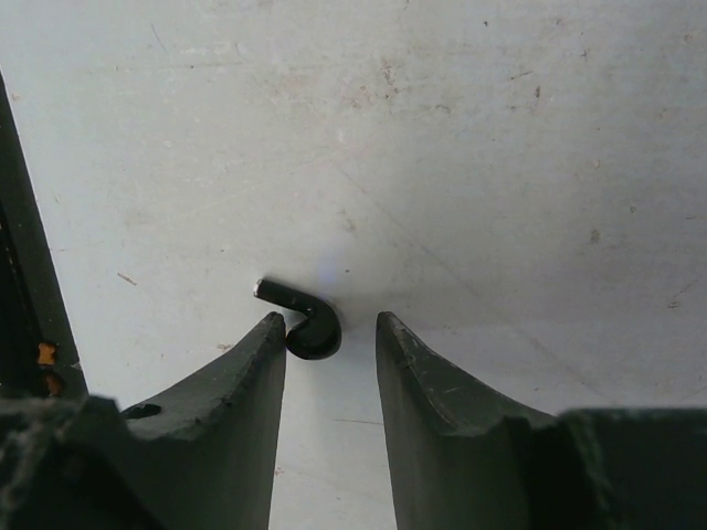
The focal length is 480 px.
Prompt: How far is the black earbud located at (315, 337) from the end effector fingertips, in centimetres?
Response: 0.7 cm away.

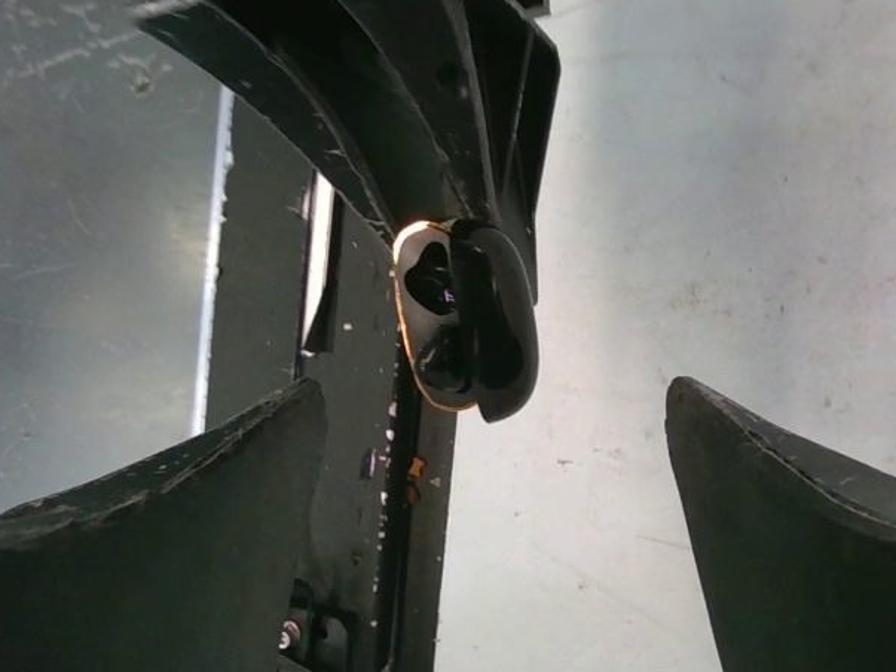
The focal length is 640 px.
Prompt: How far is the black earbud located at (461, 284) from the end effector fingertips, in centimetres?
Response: 3.3 cm away.

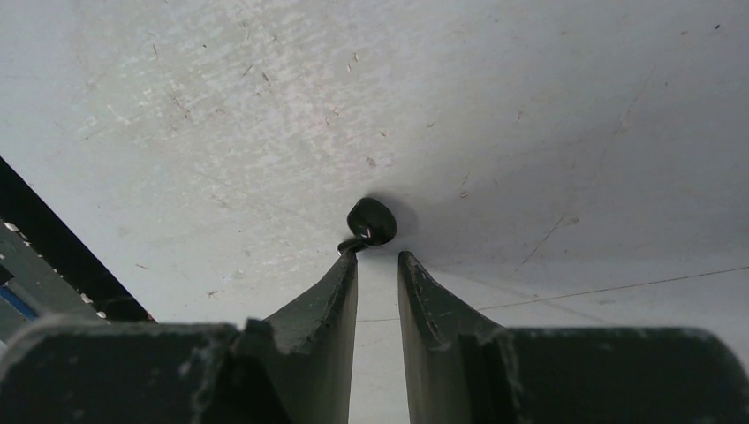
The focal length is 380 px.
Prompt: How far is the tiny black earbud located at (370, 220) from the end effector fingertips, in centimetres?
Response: 2.0 cm away.

